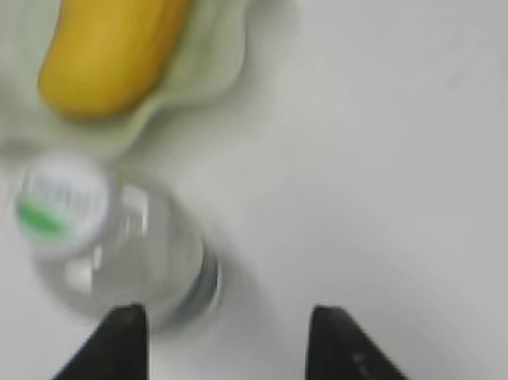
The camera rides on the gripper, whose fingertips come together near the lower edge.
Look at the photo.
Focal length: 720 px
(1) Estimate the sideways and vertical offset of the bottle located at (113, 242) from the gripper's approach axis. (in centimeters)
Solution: 3.3 left, 2.7 down
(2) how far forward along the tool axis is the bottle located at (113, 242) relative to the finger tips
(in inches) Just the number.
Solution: 4.0
